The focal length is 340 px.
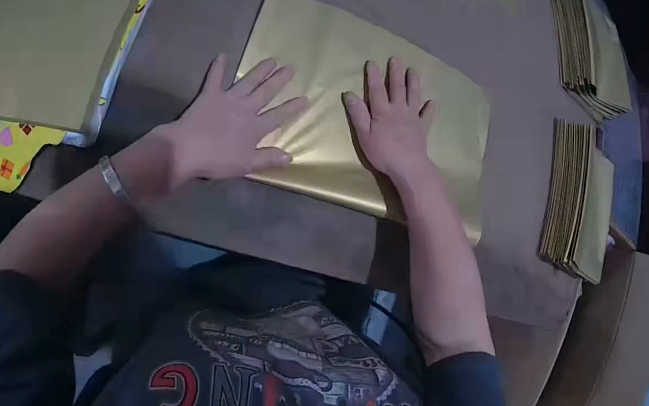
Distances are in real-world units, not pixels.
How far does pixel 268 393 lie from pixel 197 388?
41 mm

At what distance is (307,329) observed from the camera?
0.28 m

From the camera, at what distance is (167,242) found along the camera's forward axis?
0.40 metres

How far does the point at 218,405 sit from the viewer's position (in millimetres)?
156

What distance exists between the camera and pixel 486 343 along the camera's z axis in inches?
11.75

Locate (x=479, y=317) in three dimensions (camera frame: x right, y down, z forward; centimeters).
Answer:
(16.2, 10.8, 30.9)

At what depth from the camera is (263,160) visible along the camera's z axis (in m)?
0.34

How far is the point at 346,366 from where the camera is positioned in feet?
0.72

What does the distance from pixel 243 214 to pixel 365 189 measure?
13.9cm

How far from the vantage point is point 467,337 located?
29.7 centimetres

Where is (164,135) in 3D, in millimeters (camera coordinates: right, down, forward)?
(-135, -62, 268)

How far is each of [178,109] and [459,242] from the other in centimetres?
31.9

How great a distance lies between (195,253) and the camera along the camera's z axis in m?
0.41

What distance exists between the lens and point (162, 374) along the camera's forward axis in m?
0.16

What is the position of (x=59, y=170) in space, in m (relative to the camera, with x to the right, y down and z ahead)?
(-0.278, -0.045, 0.284)
